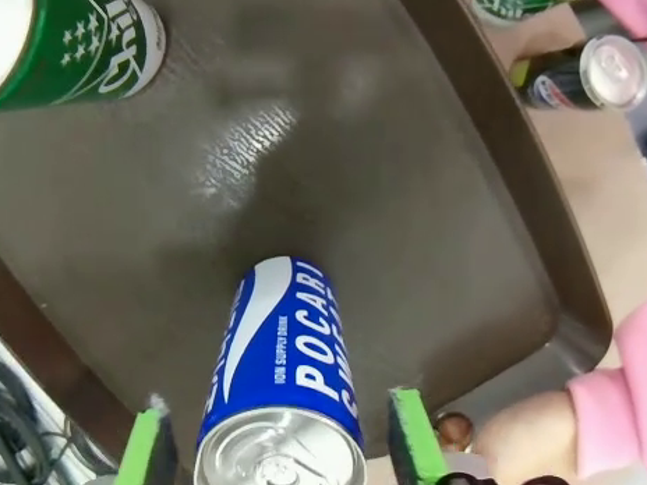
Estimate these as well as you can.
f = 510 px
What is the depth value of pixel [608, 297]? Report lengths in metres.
0.487
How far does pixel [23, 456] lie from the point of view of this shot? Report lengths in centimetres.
64.4
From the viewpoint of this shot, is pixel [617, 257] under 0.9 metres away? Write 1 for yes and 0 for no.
1
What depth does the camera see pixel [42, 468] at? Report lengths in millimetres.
636
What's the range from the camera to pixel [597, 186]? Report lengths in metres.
0.456
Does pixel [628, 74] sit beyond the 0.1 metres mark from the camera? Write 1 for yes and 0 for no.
1
